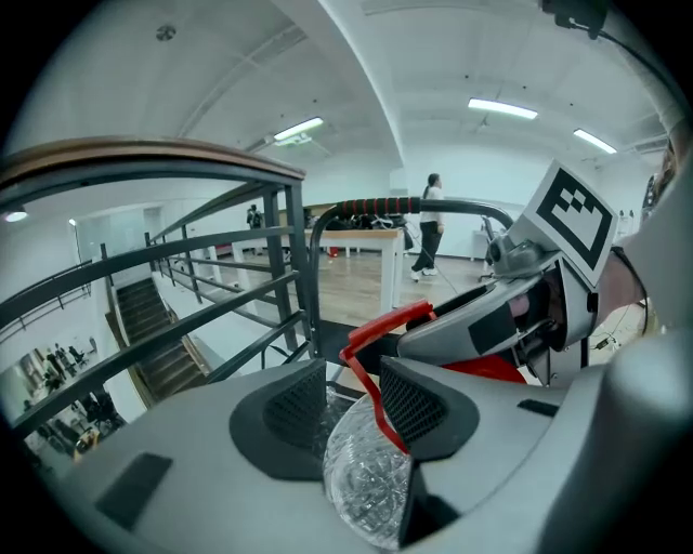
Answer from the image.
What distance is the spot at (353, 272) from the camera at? 2.743 meters or so.
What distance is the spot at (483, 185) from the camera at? 2.795 meters or so.
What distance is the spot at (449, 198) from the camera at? 3.225 meters or so.
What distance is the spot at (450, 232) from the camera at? 3.487 meters or so.
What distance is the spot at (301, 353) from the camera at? 0.688 meters or so.
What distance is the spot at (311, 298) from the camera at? 0.437 meters or so.
